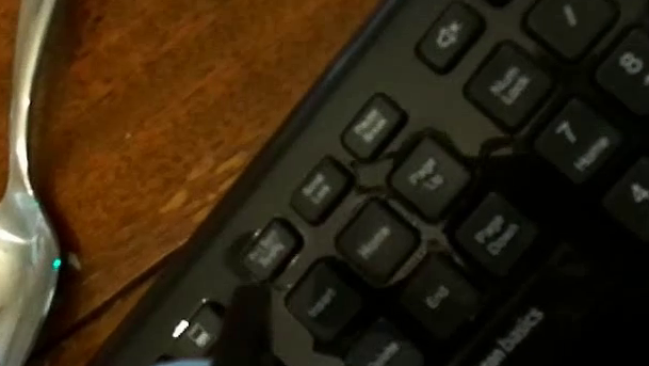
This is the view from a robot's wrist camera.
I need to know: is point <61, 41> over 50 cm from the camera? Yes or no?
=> No.
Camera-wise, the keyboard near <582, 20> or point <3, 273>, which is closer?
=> The keyboard near <582, 20>.
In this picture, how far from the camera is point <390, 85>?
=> 18.3 cm.
